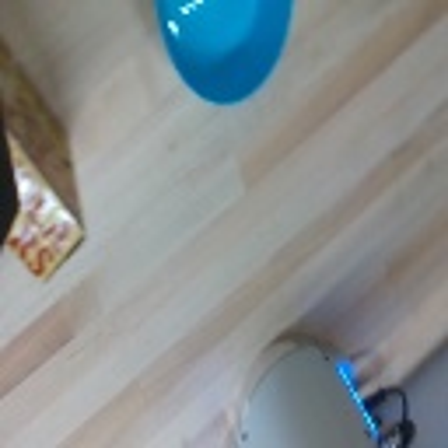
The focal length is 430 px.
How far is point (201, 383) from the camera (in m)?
0.492
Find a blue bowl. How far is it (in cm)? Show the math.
Pixel: (229, 40)
Edges: (169, 52), (281, 52)
Span in pixels = 281 - 169 = 112 px
True span ≈ 9.6 cm
Distance from the camera = focal length × true span / span in pixels = 430 × 9.6 / 112 = 36.9 cm
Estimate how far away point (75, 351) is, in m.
0.422
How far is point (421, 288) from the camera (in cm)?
57.5
